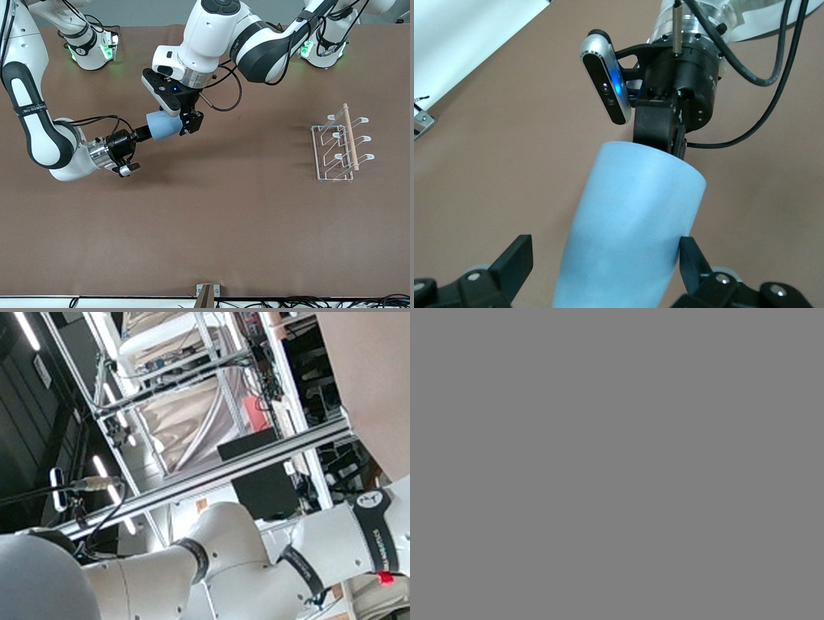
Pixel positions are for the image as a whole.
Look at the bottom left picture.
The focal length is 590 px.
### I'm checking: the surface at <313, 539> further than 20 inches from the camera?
yes

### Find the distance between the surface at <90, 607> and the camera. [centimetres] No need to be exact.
16 centimetres, roughly.

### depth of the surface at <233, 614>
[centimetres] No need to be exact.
It's roughly 80 centimetres from the lens.

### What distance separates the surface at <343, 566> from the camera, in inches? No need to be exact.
It's roughly 33 inches from the lens.

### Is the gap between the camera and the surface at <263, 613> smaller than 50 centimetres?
no

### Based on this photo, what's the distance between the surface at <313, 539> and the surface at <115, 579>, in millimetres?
297 millimetres or so.

